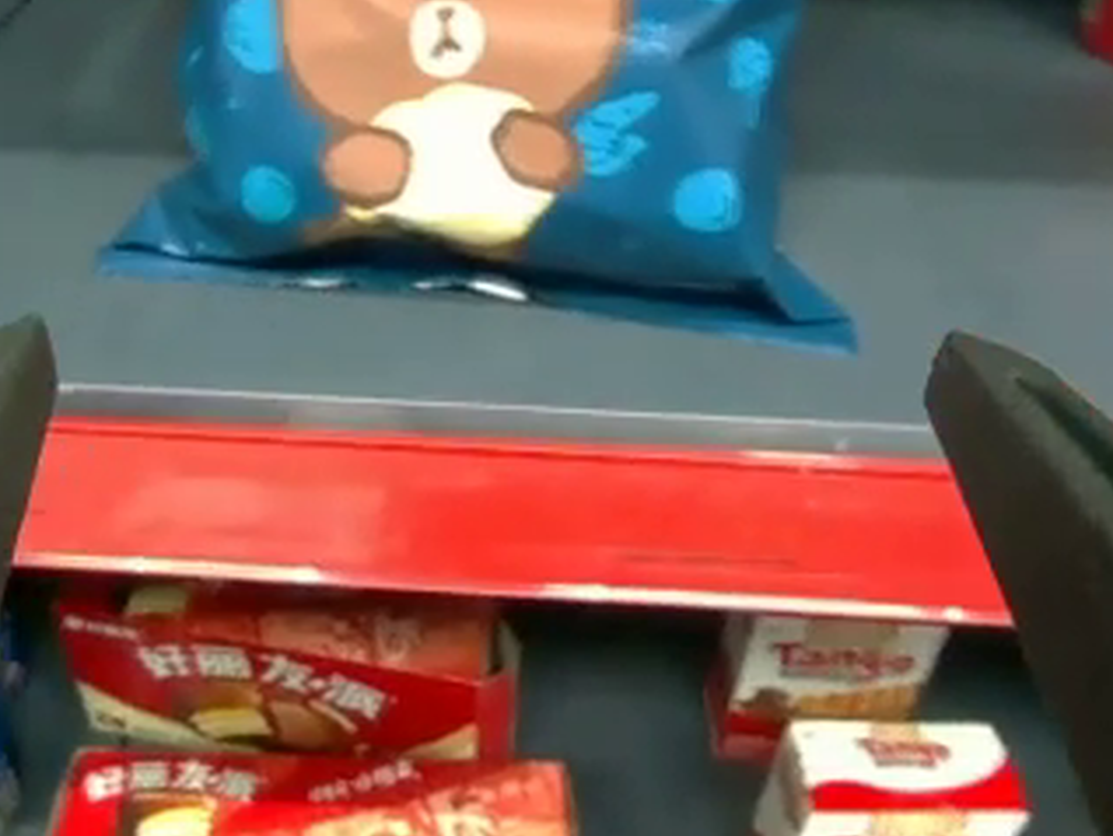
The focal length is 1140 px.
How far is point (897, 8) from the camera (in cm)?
48.2
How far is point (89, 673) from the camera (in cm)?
65.2
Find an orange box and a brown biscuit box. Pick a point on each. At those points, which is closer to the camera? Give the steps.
Orange box: at (894, 813), depth ≈ 51.7 cm
Brown biscuit box: at (218, 662), depth ≈ 62.5 cm
Comparison: 51.7 < 62.5
Closer: orange box
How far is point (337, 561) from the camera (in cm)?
29.6
